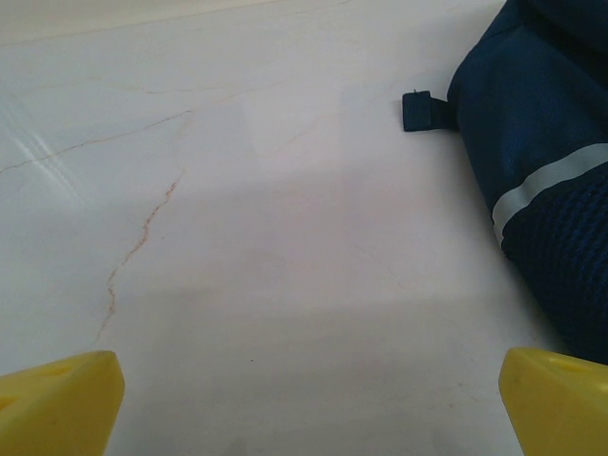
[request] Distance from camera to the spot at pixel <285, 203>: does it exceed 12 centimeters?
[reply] yes
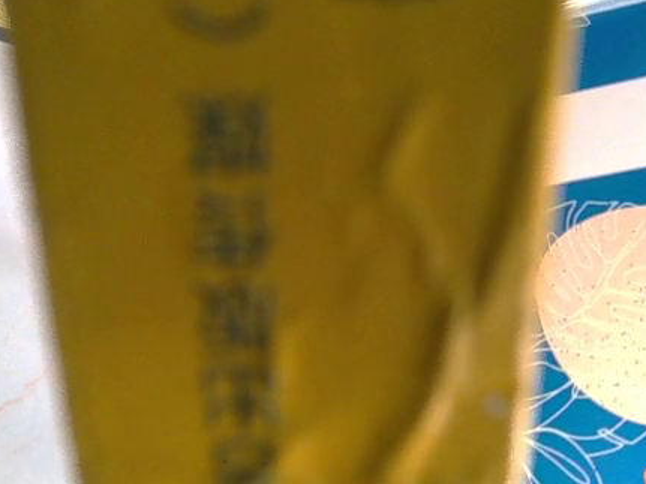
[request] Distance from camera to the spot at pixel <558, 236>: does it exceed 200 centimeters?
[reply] no
